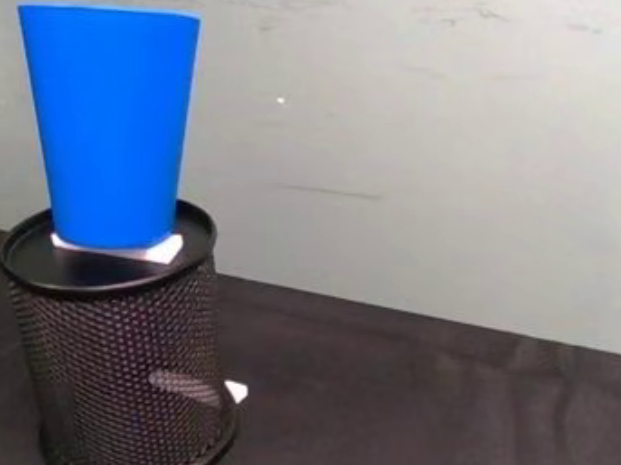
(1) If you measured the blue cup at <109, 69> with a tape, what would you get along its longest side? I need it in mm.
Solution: close to 81 mm
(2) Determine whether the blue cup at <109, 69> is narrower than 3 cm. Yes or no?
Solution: No
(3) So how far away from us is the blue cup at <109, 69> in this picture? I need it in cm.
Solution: Close to 22.8 cm.
